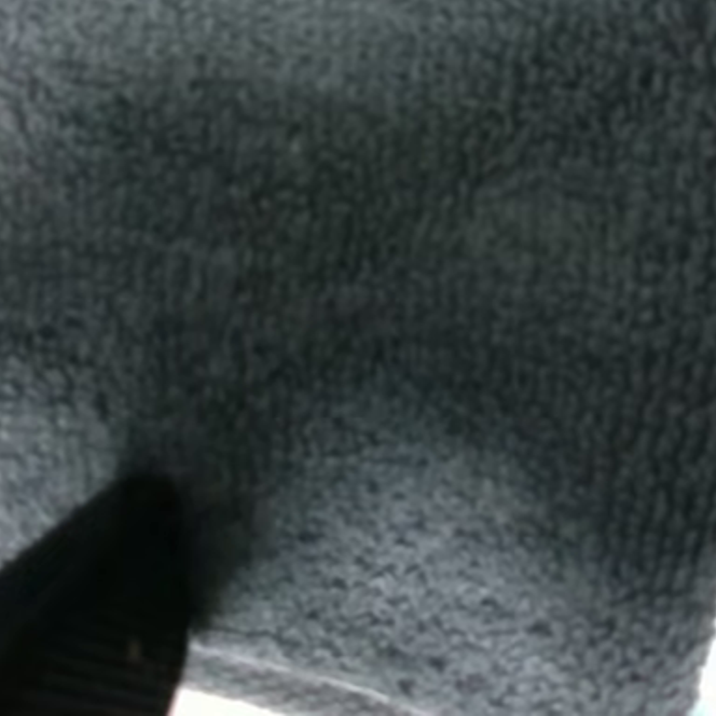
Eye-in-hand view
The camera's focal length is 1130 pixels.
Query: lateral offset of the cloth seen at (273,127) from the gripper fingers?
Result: About 0.028 m to the left, I think.
